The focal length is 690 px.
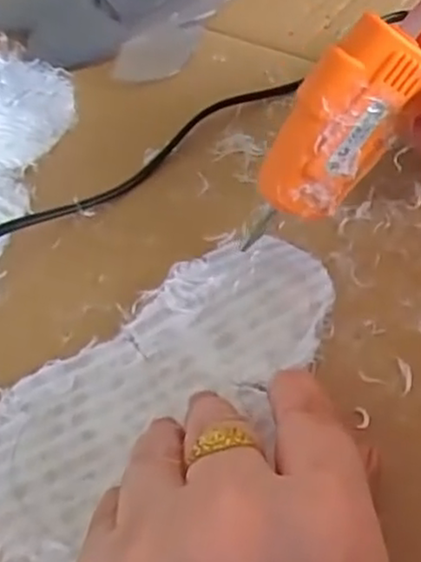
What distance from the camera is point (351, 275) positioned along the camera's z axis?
26.8 centimetres

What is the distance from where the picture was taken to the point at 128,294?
0.283 metres

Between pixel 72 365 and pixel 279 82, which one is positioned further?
pixel 279 82

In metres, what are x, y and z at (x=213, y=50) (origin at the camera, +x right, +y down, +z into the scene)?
(0.001, -0.131, 0.381)

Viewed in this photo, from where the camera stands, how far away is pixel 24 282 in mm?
297

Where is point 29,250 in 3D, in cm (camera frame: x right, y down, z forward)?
(-7.8, -1.4, 30.8)

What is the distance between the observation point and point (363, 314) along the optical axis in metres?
0.256

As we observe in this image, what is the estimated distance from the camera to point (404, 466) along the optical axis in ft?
0.727

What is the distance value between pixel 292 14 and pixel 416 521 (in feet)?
0.942

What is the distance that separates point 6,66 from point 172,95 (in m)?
0.108

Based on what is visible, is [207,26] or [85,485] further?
[207,26]

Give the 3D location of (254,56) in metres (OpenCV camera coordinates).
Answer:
(0.024, -0.125, 0.371)

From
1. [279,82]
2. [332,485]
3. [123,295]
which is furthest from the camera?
[279,82]

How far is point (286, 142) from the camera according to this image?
0.775ft

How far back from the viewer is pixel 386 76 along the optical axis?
0.722 ft

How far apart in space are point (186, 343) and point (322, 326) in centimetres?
5.1

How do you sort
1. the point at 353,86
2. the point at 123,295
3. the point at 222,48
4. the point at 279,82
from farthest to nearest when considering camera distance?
the point at 222,48, the point at 279,82, the point at 123,295, the point at 353,86

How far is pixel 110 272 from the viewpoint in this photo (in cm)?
29.2

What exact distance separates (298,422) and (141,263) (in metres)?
0.124

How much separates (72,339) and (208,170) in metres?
0.097

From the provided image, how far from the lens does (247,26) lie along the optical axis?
1.284 ft

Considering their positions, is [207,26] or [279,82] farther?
[207,26]

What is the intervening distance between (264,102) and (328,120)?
11.7 cm
